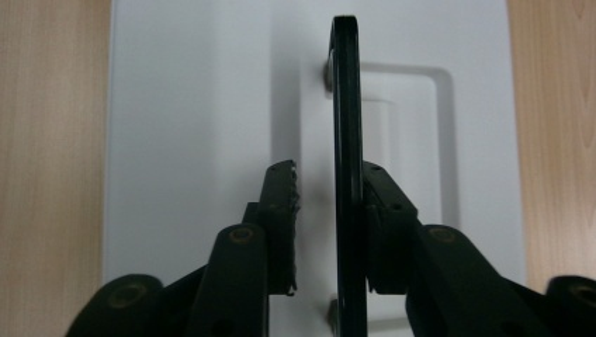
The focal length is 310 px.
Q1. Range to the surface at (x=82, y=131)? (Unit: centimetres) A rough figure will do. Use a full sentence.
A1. The surface at (x=82, y=131) sits 24 cm from the camera.

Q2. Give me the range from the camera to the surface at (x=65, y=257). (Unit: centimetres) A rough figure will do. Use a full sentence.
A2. Relative to the camera, the surface at (x=65, y=257) sits at a depth of 23 cm.

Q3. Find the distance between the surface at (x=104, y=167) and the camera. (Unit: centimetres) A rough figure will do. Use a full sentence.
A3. Seen from the camera, the surface at (x=104, y=167) lies at a depth of 24 cm.

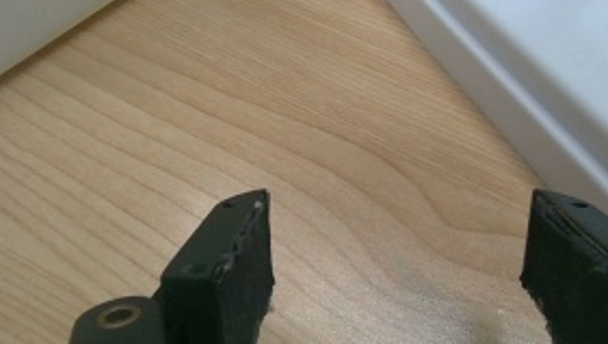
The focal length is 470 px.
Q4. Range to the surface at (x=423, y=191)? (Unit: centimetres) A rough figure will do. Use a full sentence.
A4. The surface at (x=423, y=191) sits 14 cm from the camera.

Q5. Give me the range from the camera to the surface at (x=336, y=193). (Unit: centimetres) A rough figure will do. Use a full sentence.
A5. Relative to the camera, the surface at (x=336, y=193) sits at a depth of 15 cm.

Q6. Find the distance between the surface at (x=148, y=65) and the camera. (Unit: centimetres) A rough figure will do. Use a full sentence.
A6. Seen from the camera, the surface at (x=148, y=65) lies at a depth of 19 cm.

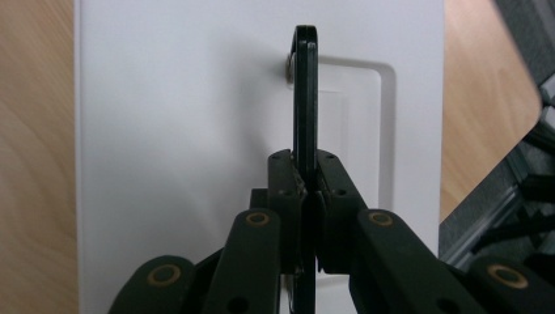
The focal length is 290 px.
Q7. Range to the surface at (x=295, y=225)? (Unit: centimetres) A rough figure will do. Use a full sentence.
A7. The surface at (x=295, y=225) sits 8 cm from the camera.

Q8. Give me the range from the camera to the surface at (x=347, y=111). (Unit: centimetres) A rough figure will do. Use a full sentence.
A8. Relative to the camera, the surface at (x=347, y=111) sits at a depth of 20 cm.

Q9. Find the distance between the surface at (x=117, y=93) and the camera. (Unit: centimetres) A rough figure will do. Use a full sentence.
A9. Seen from the camera, the surface at (x=117, y=93) lies at a depth of 14 cm.

